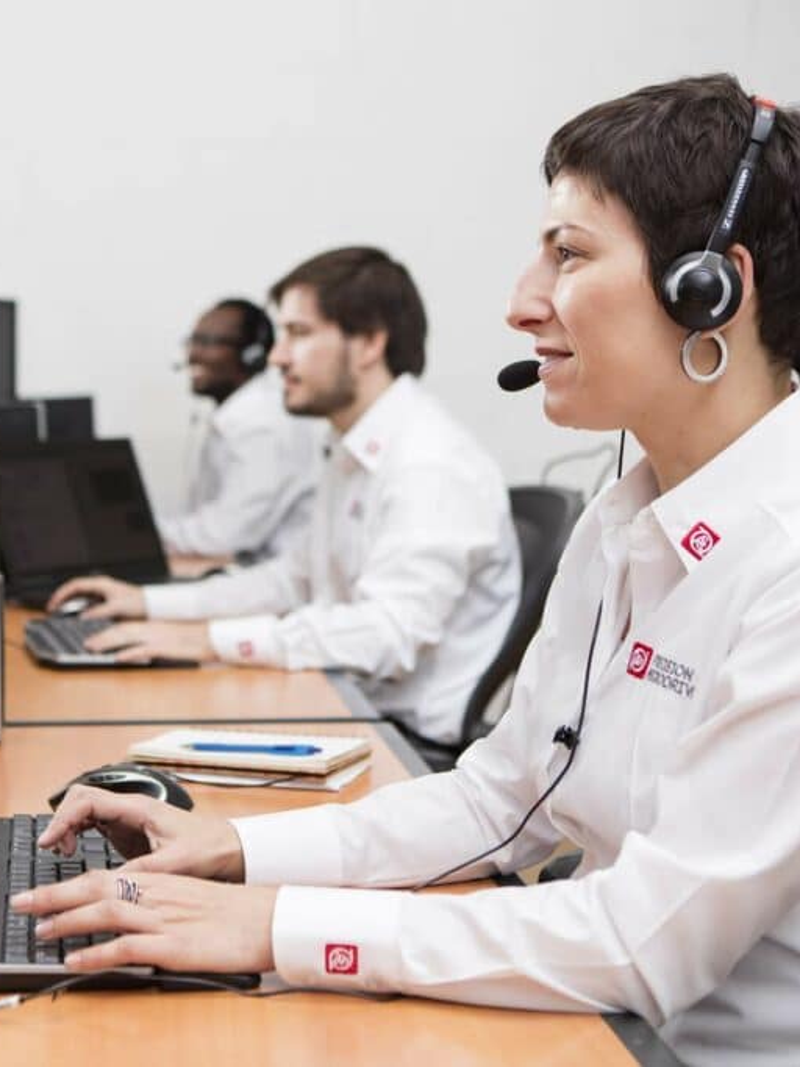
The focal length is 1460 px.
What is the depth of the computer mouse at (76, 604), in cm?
249.0
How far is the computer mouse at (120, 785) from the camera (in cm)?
125.6
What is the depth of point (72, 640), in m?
2.180
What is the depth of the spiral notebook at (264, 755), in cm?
146.7
